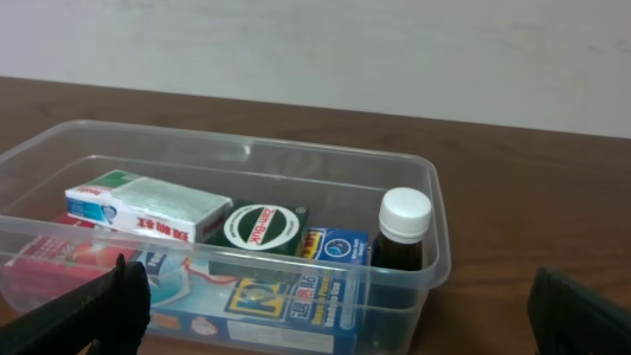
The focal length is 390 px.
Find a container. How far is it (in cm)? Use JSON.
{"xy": [272, 170], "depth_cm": 33.3}
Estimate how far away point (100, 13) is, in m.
0.593
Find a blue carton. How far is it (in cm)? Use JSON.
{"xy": [272, 315], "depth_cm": 24.3}
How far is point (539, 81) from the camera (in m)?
0.562
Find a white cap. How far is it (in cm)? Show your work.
Location: (406, 204)
Opposite edges: (400, 241), (410, 188)
Apparent size = sqrt((410 - 400)^2 + (241 - 188)^2) = 54 px
True size ≈ 3.3 cm
Distance = focal length * true size / apparent size = 390 * 3.3 / 54 = 23.8 cm
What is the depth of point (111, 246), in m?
0.224
